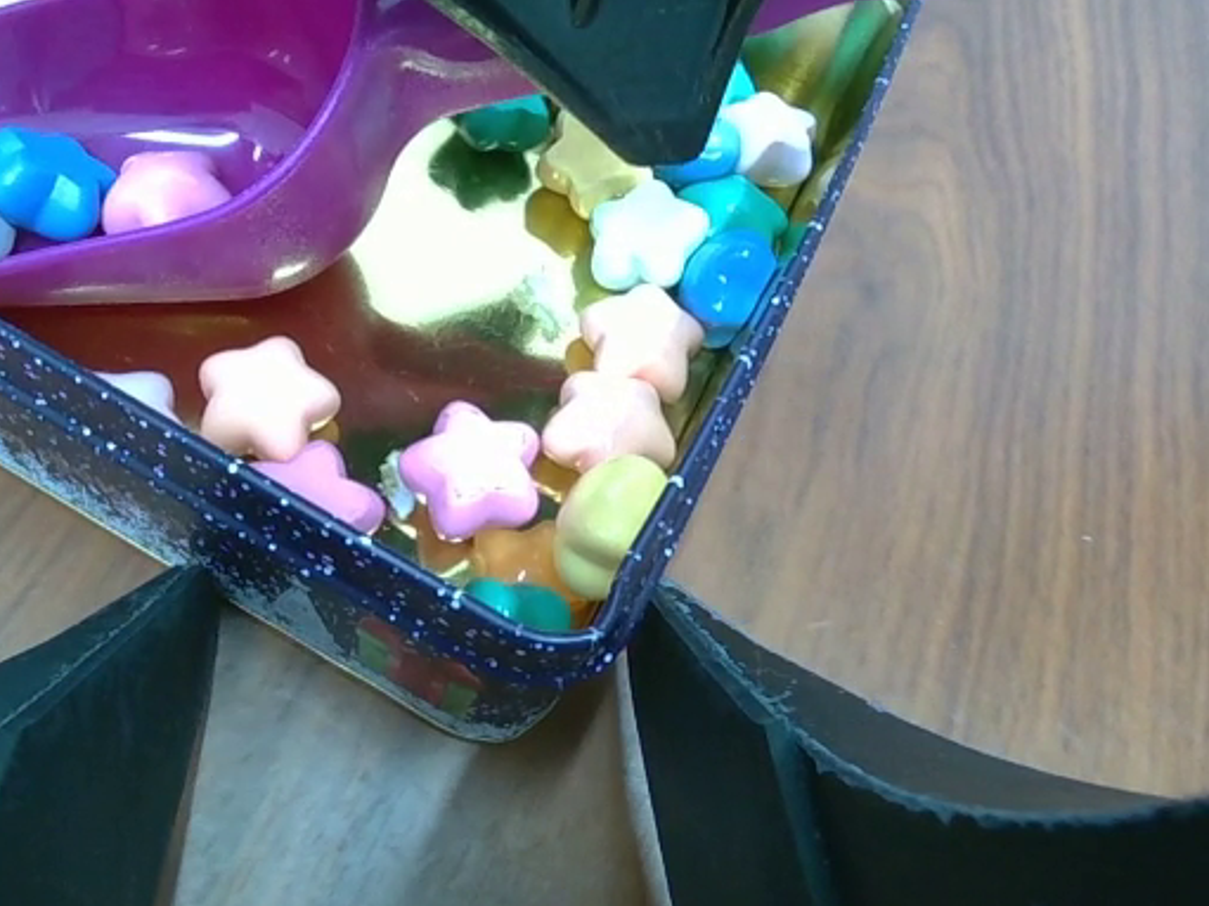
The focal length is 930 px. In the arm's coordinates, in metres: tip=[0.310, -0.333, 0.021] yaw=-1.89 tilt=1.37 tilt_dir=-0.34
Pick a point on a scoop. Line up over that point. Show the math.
Scoop: pixel (270, 50)
Where the gripper would land: (416, 617)
Offset right in the image ≈ -0.030 m
Offset up in the image ≈ 0.087 m
Image right, in the arm's axes = (cos(yaw), sin(yaw)) = (cos(-1.89), sin(-1.89)) = (-0.314, -0.949)
Image up, in the arm's axes = (-sin(yaw), cos(yaw)) = (0.949, -0.314)
Move = offset right × image right + offset up × image up = -0.030 × (-0.314, -0.949) + 0.087 × (0.949, -0.314) = (0.092, 0.001) m
Target = tip + move = (0.310, -0.333) + (0.092, 0.001) = (0.402, -0.332) m
Distance to move = √(0.092² + 0.001²) = 0.092 m
Lined up to begin with (within 0.02 m)? 0.092 ≥ 0.02, so no
